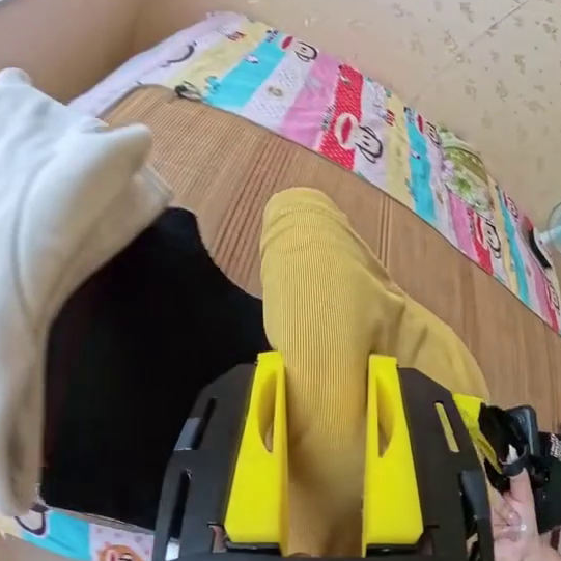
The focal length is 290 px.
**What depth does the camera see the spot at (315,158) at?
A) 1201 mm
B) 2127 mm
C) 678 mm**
C

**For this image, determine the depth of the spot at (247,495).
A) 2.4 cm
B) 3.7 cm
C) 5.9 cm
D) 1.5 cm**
C

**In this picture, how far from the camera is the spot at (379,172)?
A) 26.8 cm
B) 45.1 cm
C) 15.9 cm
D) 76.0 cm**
D

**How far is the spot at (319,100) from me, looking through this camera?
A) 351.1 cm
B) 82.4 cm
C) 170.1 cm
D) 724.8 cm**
B

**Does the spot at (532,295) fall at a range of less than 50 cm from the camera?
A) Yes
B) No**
B

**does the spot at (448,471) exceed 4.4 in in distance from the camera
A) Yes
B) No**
B

